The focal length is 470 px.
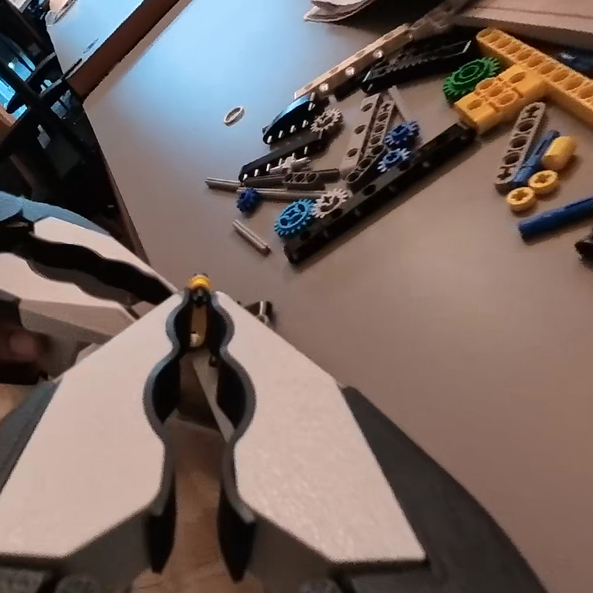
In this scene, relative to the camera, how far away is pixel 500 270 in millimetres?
171

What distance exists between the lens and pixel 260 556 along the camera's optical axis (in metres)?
0.069

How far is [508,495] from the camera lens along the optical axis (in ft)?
0.420

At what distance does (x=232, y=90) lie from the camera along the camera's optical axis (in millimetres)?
392

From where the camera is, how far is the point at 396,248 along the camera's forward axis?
19.9 cm

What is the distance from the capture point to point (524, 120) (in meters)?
0.202

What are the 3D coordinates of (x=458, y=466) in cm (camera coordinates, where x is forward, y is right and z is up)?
(13.8, 4.2, -4.8)

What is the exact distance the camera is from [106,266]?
0.732ft

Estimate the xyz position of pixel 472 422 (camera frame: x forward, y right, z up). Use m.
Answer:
(0.143, 0.047, -0.037)

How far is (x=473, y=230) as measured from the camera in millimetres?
186

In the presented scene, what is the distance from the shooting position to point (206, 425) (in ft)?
0.640

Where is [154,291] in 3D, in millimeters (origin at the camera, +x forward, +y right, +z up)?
(219, -71, 1)
